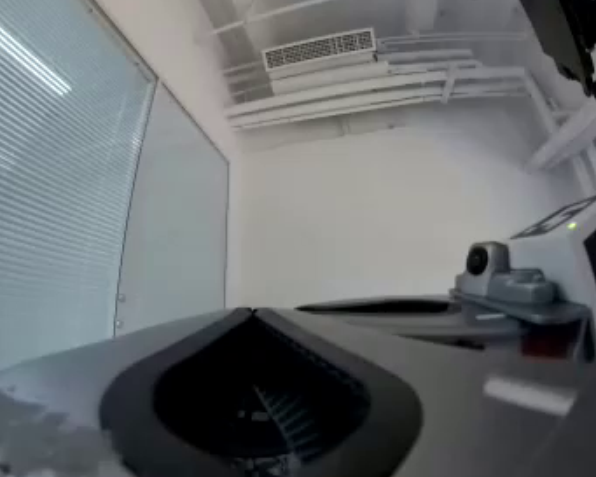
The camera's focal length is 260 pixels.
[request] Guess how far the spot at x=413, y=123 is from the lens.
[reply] 2.49 m or so.
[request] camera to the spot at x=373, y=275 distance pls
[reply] The spot at x=373, y=275 sits about 2.26 m away.
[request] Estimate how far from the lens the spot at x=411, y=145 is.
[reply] Roughly 2.44 m from the viewpoint.
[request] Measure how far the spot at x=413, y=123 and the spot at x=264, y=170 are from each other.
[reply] About 1.60 m.
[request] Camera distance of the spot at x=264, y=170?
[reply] About 2.52 m from the camera.
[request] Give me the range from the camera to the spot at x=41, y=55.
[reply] Approximately 0.47 m.
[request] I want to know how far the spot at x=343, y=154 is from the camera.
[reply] Maybe 2.49 m.
